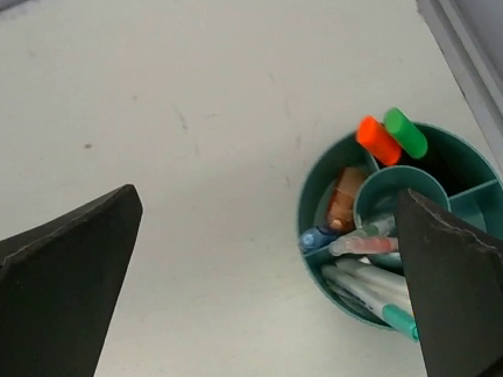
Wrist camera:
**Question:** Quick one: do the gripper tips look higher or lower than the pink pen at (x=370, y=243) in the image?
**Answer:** The gripper tips are higher in the image.

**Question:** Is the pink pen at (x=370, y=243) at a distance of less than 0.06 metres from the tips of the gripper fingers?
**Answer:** nope

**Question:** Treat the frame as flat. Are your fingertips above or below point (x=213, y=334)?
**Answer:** The fingertips appear above point (x=213, y=334) in the frame.

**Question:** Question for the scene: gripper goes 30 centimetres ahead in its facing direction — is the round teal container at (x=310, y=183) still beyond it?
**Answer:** nope

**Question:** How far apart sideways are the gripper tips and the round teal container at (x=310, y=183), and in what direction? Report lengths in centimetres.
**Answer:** Close to 2.4 centimetres to the right.

